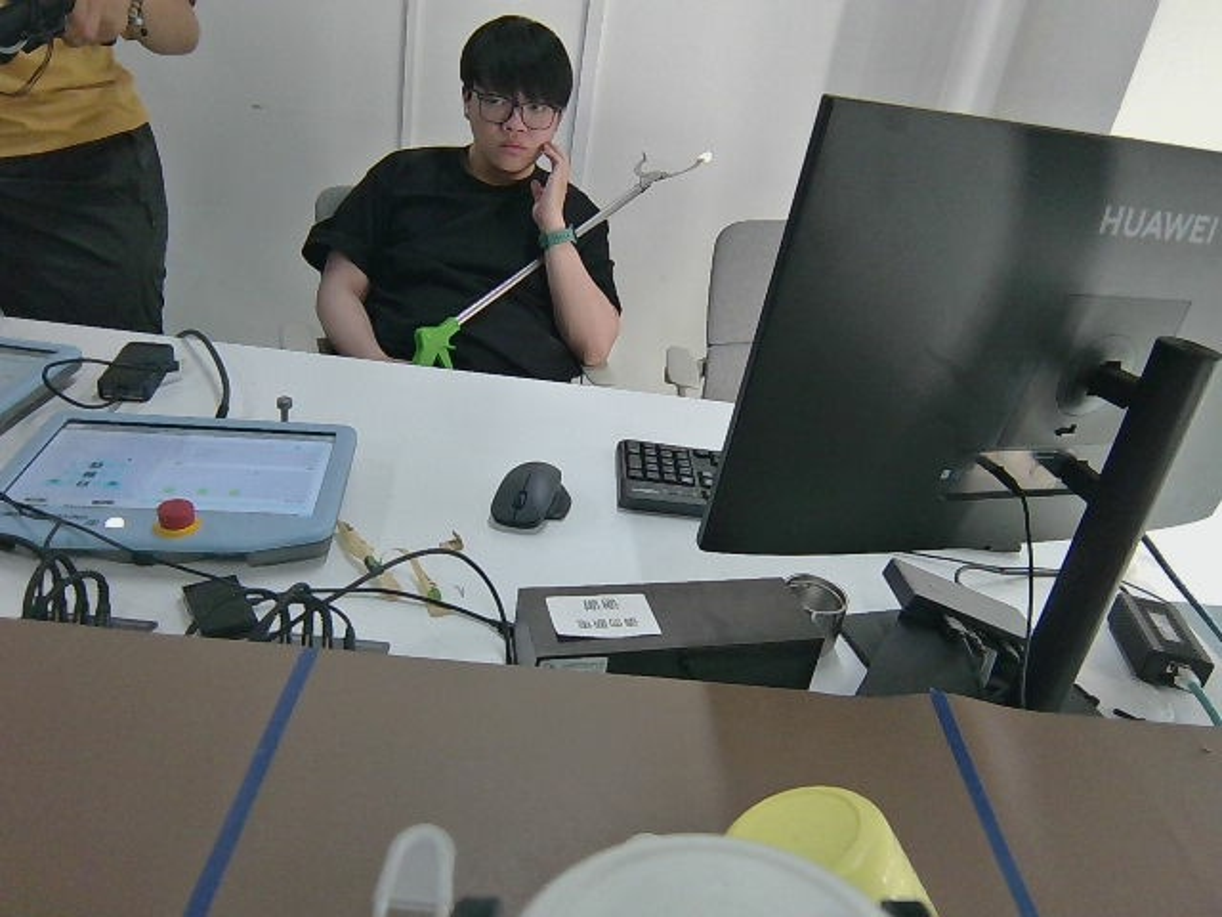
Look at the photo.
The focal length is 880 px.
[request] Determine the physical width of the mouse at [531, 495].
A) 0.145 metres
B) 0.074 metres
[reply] B
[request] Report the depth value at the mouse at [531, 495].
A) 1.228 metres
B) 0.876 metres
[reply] B
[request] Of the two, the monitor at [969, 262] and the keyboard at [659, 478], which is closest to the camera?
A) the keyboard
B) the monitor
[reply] B
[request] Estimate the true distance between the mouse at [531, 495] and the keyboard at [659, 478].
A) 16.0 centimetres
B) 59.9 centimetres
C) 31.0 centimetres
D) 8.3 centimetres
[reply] A
